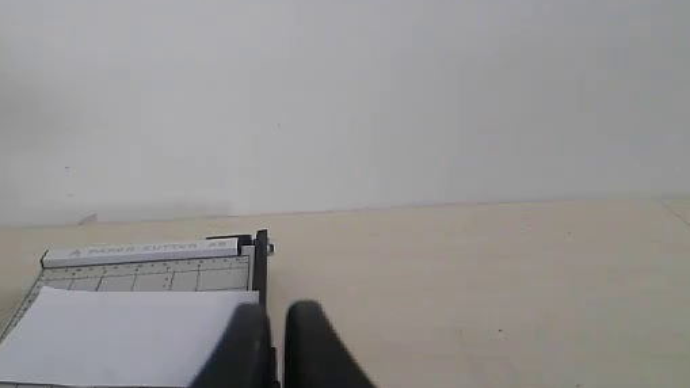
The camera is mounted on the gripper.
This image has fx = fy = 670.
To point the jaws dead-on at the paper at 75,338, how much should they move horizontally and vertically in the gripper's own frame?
The gripper should go 13.7 centimeters left and 19.9 centimeters down.

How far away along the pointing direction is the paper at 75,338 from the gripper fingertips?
Roughly 29.5 centimeters.

